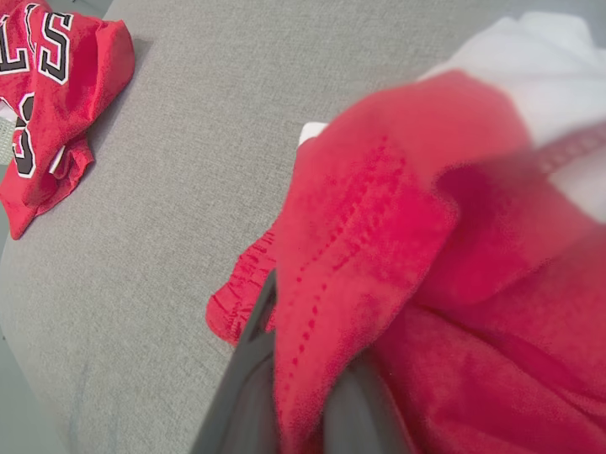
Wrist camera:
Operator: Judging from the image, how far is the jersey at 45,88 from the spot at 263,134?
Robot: 21.6 centimetres
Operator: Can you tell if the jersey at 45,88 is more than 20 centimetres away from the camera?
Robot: Yes
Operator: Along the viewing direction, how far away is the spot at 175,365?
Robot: 23.3 centimetres
